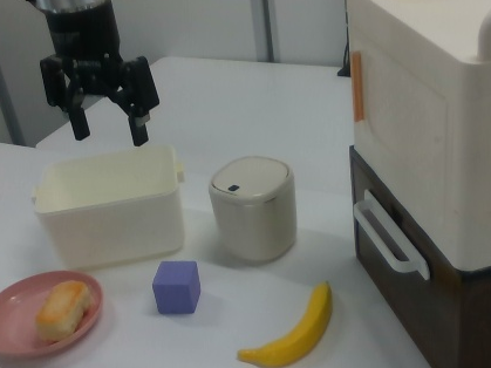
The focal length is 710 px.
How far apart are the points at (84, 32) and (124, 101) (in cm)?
8.8
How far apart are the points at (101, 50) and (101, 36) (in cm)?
1.5
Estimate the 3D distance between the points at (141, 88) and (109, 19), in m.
0.084
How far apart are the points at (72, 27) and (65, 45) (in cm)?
2.3
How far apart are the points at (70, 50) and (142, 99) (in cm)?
9.3
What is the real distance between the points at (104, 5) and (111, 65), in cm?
6.8
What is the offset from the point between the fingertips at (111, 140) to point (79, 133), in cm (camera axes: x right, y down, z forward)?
-4.3, -1.0, 1.0
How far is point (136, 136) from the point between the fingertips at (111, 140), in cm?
5.2
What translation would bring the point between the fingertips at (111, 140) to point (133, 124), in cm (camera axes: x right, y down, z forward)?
3.3, -1.3, -4.4
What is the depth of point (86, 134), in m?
0.898
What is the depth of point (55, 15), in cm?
79.3
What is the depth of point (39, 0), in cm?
76.8
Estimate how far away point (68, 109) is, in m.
0.869
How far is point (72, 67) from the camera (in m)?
0.834
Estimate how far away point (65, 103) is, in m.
0.867
